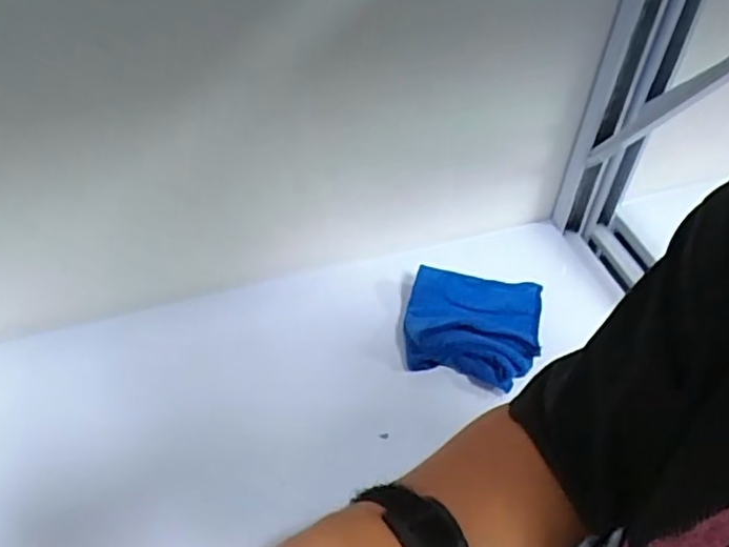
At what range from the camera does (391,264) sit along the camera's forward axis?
98.0cm

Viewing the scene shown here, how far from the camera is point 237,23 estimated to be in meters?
0.657

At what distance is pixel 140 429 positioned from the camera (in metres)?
0.754

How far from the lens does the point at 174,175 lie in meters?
0.925

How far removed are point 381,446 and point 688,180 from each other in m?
0.708

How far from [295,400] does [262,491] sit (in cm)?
11.5

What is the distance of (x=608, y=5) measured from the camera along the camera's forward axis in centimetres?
110.7

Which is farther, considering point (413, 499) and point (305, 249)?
point (305, 249)

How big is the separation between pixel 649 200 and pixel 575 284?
185 mm

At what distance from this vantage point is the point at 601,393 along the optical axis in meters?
0.332

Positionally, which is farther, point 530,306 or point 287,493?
point 530,306

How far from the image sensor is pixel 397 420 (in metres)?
0.816

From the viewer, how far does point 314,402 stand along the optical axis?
0.806 m

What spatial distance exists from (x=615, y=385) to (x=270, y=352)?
56.8 centimetres

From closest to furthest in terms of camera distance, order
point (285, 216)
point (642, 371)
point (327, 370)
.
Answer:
point (642, 371) → point (327, 370) → point (285, 216)

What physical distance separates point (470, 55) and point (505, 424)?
2.045 feet

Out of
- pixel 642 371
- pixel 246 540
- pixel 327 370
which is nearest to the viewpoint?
pixel 642 371

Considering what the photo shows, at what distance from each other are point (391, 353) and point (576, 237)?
0.410 meters

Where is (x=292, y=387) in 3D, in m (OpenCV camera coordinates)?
(-0.091, 0.145, 0.808)

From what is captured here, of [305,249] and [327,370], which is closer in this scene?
[327,370]

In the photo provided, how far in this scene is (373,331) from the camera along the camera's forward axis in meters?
0.899

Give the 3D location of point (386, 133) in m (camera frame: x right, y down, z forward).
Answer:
(0.032, -0.208, 0.949)

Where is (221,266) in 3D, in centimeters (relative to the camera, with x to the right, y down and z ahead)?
(-24.5, -1.2, 108.5)
